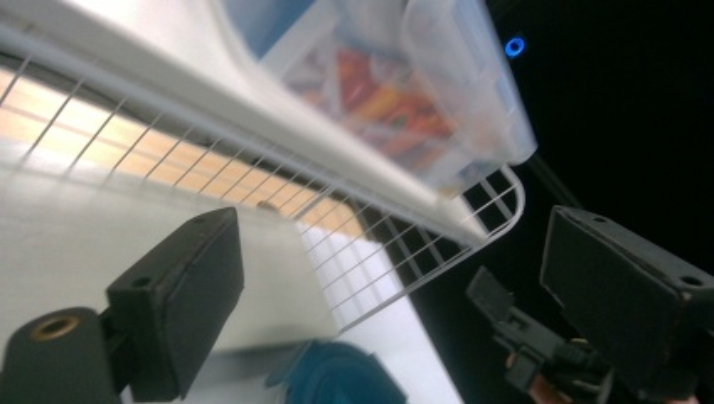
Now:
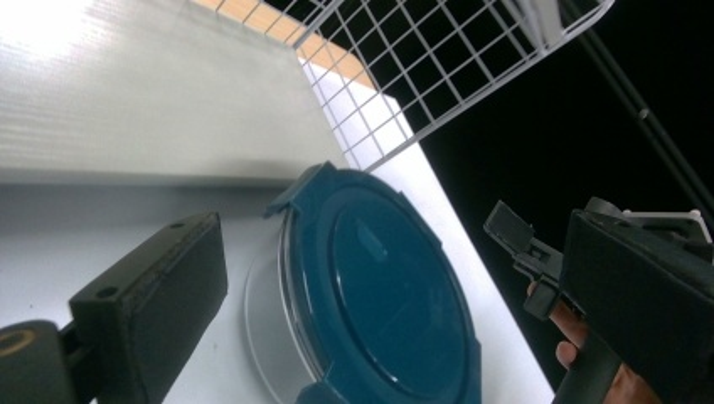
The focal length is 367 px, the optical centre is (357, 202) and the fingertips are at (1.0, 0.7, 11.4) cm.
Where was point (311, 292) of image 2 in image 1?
out of view
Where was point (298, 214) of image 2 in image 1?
[290, 390]
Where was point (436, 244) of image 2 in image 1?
[401, 401]
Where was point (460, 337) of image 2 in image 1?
out of view
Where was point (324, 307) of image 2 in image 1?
out of view
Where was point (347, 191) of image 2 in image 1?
[330, 360]
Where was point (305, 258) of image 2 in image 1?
out of view
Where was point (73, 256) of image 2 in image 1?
out of view
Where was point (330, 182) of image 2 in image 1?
[316, 356]
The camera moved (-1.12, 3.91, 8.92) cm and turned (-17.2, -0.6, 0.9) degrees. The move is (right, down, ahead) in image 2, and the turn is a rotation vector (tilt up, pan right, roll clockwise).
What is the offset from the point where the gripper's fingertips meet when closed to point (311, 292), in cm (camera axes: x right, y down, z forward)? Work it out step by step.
Match in image 1: out of view, so can't triangulate
Estimated depth ≈ 14.2 cm
Right of the camera = (x - centre x) * depth / focal length = (311 - 357) * 14.2 / 367 = -1.8 cm
Down from the camera = (y - centre y) * depth / focal length = (292 - 202) * 14.2 / 367 = 3.5 cm
Offset = (right, down, depth) - fingertips = (-1.8, 3.5, 14.2) - (1.0, 0.7, 11.4) = (-2.8, 2.8, 2.8) cm
Would closing now pinch that exact spot? no
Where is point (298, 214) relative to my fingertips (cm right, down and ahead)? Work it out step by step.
Match in image 1: (290, 390)
Lens distortion: small
Without the rotation = (290, 390) rotated by (17.2, 0.6, -0.9) degrees = (302, 267)
Shift in y = 267 - 214 = 53 px
Pixels from centre = 267 - 202 = 65 px
Depth = (focal length * move down - pixels from centre * move ahead) / shift = (367 * 3.91 - 65 * 8.92) / 53 = (1434.97 - 579.8) / 53 = 855.17 / 53 = 16.1 cm
Right of the camera = (x - centre x) * depth / focal length = (298 - 357) * 16.1 / 367 = -2.6 cm
Down from the camera = (y - centre y) * depth / focal length = (214 - 202) * 16.1 / 367 = 0.5 cm
Offset = (right, down, depth) - fingertips = (-2.6, 0.5, 16.1) - (1.0, 0.7, 11.4) = (-3.6, -0.2, 4.7) cm
Would closing now pinch that exact spot? no
